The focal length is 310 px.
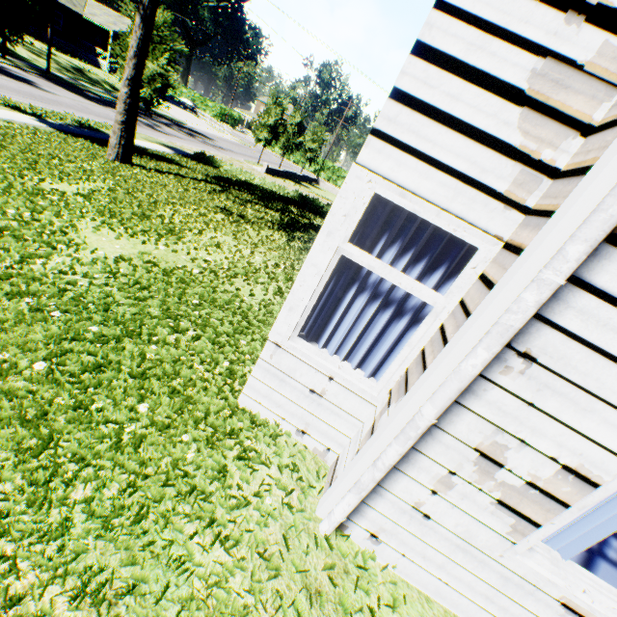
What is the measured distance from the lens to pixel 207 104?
63969 mm

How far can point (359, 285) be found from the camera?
2.68 m

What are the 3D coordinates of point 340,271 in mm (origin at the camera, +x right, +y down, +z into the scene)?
(290, -334, 2773)

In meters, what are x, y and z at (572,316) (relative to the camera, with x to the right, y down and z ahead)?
(1.37, 0.04, 1.61)

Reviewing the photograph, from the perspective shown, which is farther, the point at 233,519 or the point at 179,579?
the point at 233,519

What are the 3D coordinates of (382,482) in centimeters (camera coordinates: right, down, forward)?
(55, 130, 231)

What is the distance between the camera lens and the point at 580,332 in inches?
63.7

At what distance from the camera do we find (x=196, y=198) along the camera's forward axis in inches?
416

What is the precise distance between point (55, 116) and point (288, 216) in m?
12.1

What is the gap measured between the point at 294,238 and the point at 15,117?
1205cm

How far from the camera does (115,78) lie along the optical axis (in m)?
35.4

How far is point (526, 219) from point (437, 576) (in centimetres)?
274

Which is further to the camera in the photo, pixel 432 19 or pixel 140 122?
pixel 140 122

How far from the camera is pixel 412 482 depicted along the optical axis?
2.23 meters

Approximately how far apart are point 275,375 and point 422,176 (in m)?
2.07

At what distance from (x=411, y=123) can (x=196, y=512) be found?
3.04 m

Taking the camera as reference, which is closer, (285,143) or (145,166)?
(145,166)

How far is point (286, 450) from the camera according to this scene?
2982mm

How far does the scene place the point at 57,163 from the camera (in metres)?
8.84

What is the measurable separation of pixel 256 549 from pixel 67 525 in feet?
4.03

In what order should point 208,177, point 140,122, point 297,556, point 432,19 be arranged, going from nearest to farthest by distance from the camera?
1. point 432,19
2. point 297,556
3. point 208,177
4. point 140,122

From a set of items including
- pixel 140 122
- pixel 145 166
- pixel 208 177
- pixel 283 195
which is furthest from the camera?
pixel 140 122

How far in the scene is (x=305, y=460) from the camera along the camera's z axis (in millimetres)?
2953
